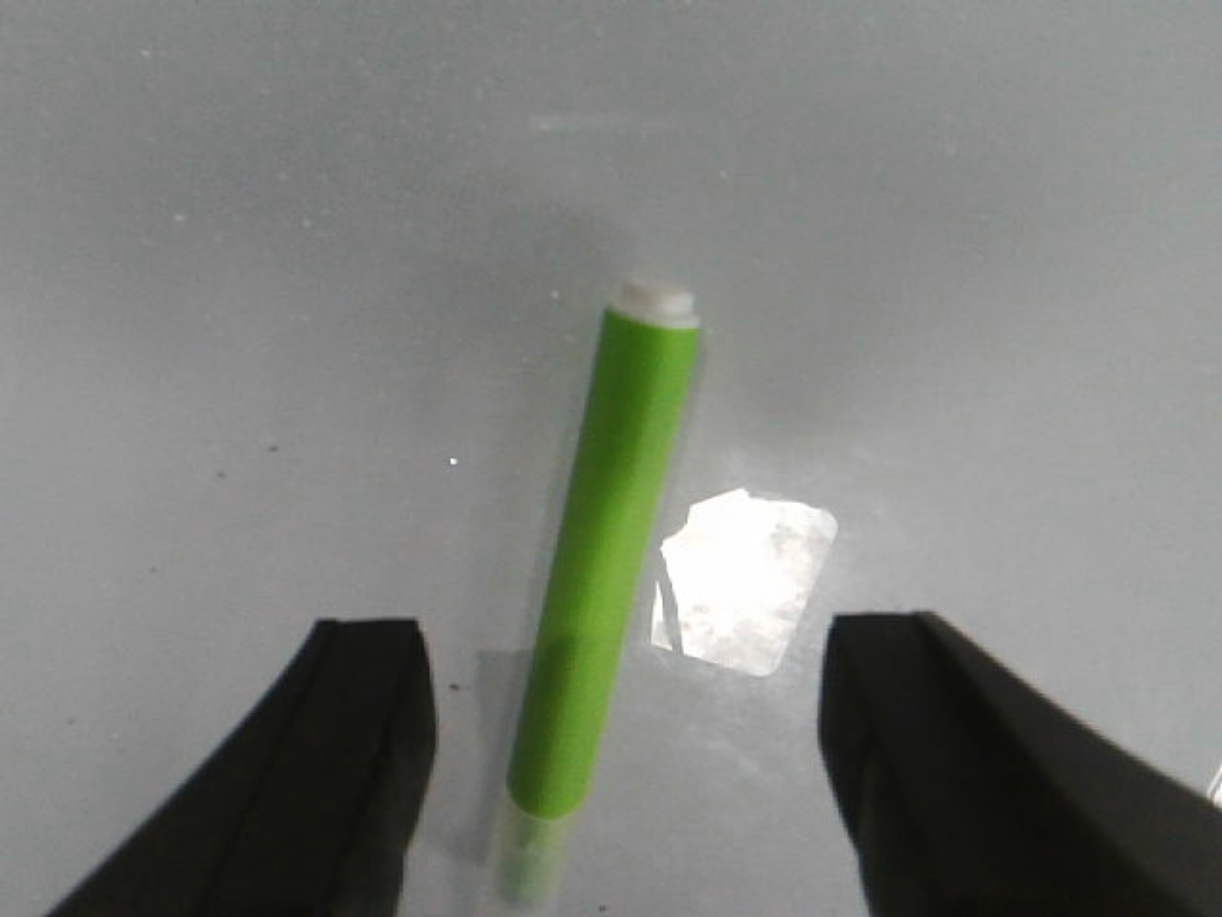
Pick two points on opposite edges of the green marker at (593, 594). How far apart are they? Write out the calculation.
Physical span ≈ 1.5 cm
Opposite edges: (549, 585), (632, 602)
Span in pixels = √((632 − 549)² + (602 − 585)²) = 85 px
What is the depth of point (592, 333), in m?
0.16
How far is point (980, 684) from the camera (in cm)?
9.2
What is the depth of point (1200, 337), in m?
0.16
